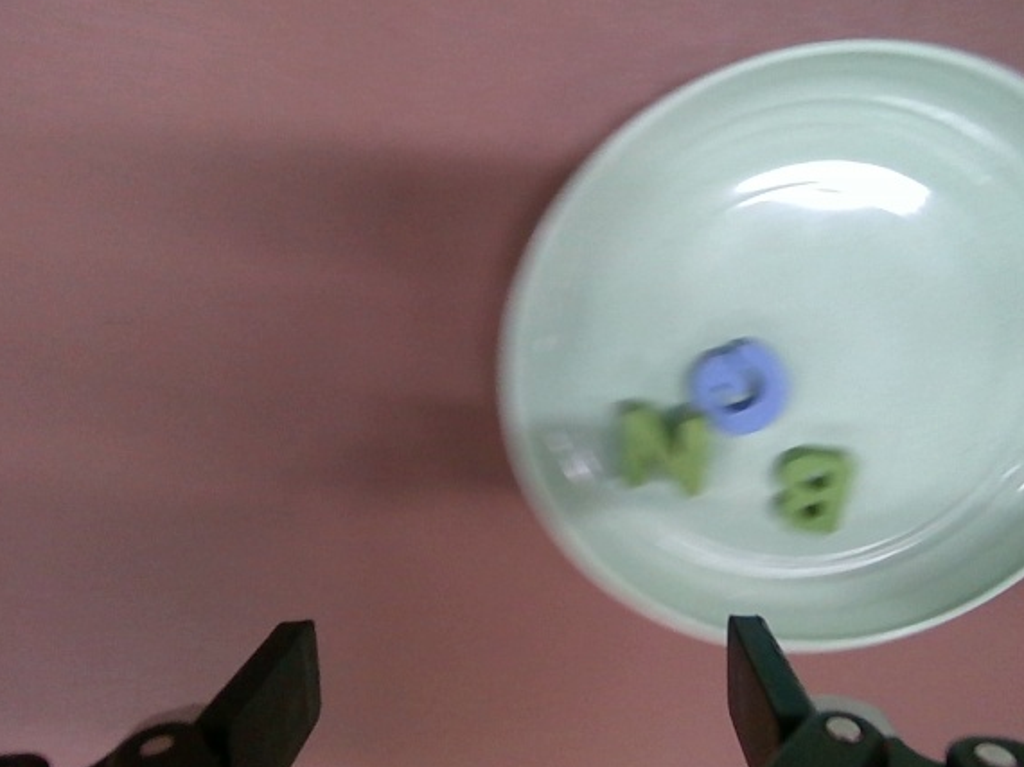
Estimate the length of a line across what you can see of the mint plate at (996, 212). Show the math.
Physical span ~ 19.4 cm
Edge pixels: (818, 45), (818, 651)
Apparent span = 651 - 45 = 606 px
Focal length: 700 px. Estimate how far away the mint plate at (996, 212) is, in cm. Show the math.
Depth = focal length * physical span / apparent span = 700 * 19.4 / 606 = 22.4 cm
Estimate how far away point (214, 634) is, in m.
0.292
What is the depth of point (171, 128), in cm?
22.9
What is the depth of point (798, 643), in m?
0.242
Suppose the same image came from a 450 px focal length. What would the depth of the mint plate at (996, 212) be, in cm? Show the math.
Depth = focal length * physical span / apparent span = 450 * 19.4 / 606 = 14.4 cm
